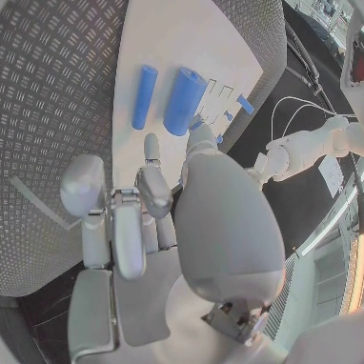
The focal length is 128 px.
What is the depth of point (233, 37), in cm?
13.3
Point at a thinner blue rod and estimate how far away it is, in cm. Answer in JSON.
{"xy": [144, 97], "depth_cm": 10.2}
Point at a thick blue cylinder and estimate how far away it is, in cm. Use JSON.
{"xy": [184, 102], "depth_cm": 12.9}
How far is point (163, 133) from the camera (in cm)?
18.7
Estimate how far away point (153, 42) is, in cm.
8.5
